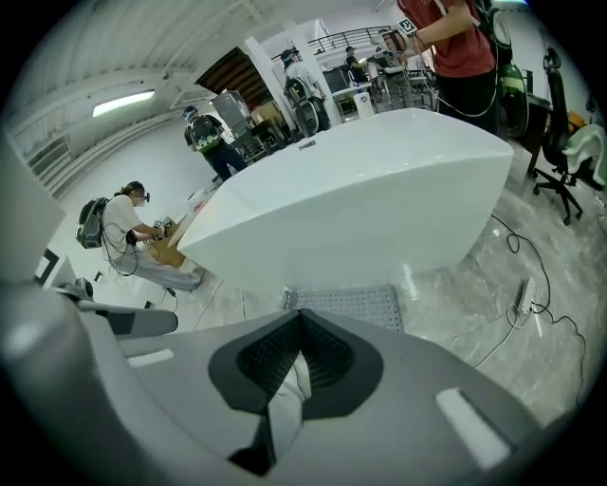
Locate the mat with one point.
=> (348, 307)
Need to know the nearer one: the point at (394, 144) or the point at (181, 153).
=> the point at (394, 144)
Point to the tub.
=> (360, 203)
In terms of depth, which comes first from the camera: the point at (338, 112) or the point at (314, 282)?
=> the point at (314, 282)
